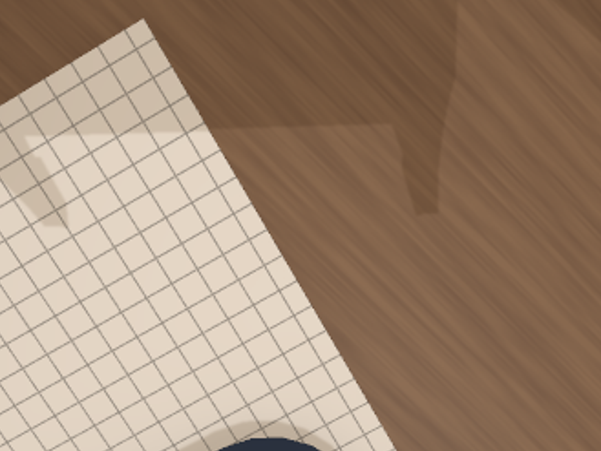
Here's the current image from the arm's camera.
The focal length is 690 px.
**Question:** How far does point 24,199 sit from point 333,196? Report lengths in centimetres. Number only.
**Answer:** 9.5

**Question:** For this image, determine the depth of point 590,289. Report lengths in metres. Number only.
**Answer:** 0.223

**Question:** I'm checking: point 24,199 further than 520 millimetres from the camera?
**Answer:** No

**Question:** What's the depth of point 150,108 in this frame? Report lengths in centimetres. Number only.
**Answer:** 20.9

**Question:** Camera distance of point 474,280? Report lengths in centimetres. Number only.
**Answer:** 22.1

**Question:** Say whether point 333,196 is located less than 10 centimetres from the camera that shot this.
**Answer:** No

